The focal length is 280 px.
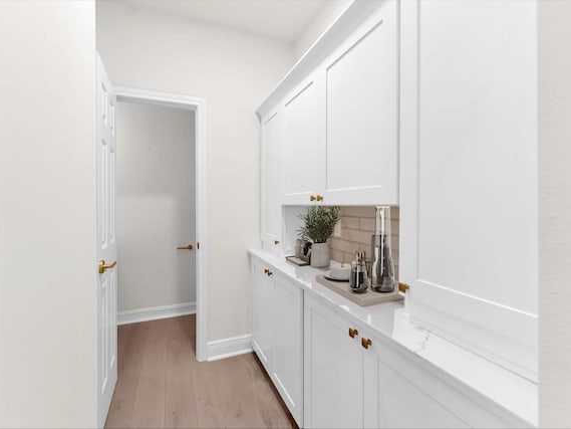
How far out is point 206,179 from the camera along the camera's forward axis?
236 centimetres

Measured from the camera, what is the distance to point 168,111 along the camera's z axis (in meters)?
3.24

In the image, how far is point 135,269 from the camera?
3.15 m

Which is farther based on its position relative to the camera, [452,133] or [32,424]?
[452,133]

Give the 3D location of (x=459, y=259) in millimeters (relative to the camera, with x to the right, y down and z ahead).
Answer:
(488, 127, 801)

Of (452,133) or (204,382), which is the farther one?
(204,382)

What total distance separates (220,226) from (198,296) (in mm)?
610

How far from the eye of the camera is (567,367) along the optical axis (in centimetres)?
23

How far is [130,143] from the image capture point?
10.3 ft

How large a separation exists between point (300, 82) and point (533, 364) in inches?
67.1

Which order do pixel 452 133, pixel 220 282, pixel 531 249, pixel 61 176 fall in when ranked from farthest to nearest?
pixel 220 282
pixel 452 133
pixel 531 249
pixel 61 176

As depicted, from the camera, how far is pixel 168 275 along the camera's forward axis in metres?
3.27

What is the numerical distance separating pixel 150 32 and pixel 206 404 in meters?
2.69

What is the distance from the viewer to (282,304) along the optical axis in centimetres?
176

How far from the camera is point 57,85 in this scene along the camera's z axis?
477 mm

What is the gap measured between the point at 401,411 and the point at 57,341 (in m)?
0.89

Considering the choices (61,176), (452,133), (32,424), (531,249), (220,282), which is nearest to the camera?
(32,424)

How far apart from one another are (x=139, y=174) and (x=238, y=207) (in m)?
1.45

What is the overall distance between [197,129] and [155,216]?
138cm

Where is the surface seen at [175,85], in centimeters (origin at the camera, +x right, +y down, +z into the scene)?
(-88, -102, 227)

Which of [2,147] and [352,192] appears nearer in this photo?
[2,147]

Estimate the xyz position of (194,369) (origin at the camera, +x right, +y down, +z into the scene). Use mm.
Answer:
(-710, 1201, 2209)

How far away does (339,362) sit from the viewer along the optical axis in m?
1.15
